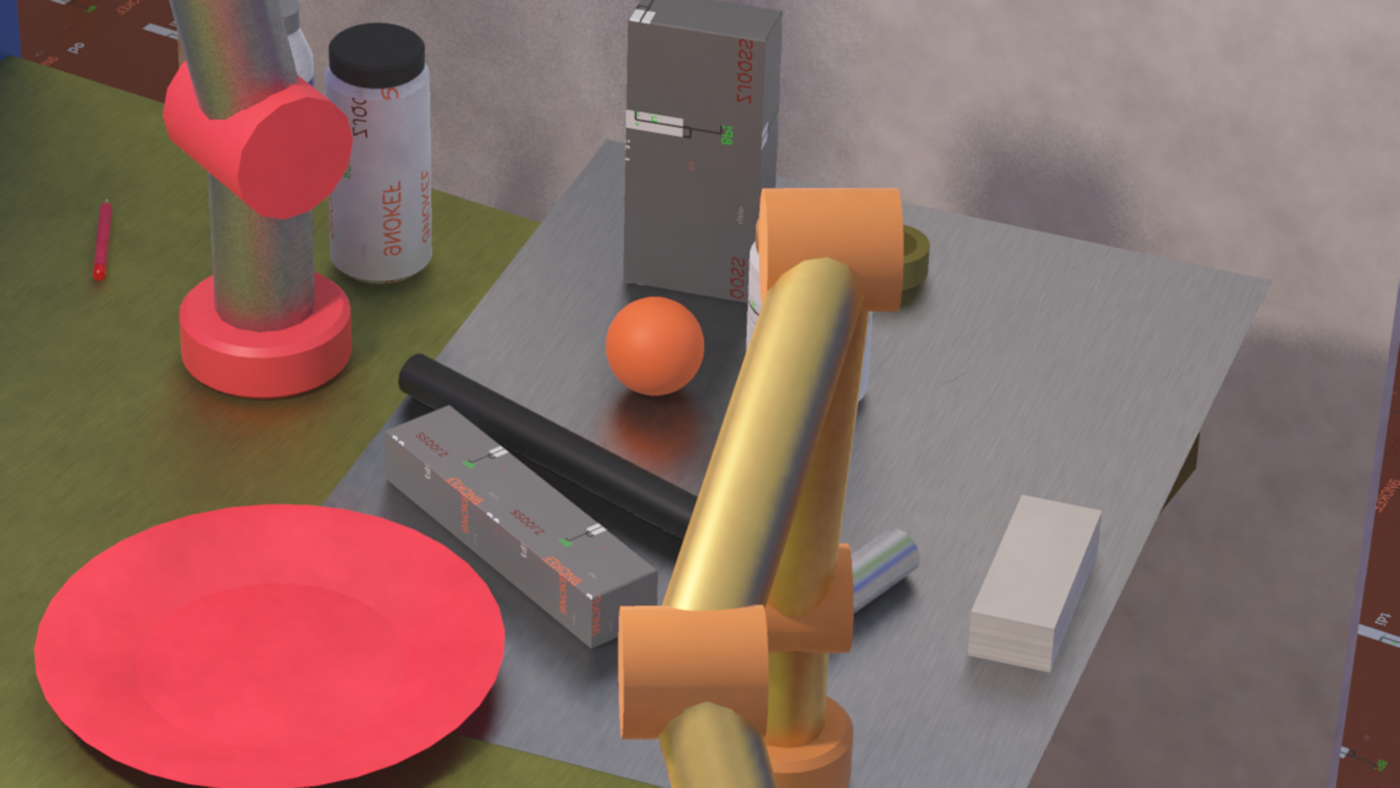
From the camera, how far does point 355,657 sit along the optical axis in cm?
217.3

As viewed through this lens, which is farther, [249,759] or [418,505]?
[418,505]

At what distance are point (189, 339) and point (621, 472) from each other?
278 millimetres

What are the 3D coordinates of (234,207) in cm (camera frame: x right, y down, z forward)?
(-26.2, -10.5, 232.9)

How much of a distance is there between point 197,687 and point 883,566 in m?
0.372

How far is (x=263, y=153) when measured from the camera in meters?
2.287

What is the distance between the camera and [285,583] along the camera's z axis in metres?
2.225

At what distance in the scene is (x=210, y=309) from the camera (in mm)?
2391

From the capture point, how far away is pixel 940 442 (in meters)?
2.358

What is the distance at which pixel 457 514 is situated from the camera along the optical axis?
225.9cm

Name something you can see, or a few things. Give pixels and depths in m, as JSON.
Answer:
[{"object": "ball", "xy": [654, 346], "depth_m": 2.353}, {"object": "block", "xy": [1034, 583], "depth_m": 2.200}]

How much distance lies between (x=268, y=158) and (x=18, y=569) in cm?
26.6

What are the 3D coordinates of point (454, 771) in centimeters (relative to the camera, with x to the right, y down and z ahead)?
(-12.5, 19.2, 210.4)

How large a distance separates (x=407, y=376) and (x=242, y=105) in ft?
0.626

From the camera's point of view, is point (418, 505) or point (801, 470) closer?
point (801, 470)

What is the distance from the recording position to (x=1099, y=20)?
8.715 feet

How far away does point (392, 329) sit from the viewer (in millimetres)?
2442

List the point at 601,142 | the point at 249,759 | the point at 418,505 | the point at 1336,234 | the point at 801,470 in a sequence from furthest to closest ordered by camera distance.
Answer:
1. the point at 601,142
2. the point at 1336,234
3. the point at 418,505
4. the point at 249,759
5. the point at 801,470
